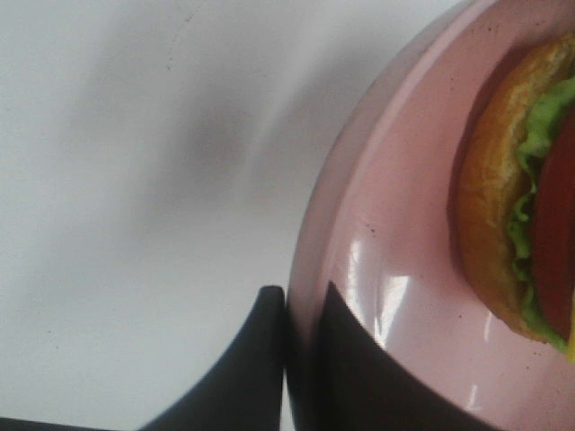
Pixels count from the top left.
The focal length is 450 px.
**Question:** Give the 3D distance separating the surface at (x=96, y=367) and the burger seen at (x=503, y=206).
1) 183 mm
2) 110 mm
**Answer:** 1

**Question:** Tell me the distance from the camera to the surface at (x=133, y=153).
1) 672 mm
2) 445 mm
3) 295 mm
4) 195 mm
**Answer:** 4

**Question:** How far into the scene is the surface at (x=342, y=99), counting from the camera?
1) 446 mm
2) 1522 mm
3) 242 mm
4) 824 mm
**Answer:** 3

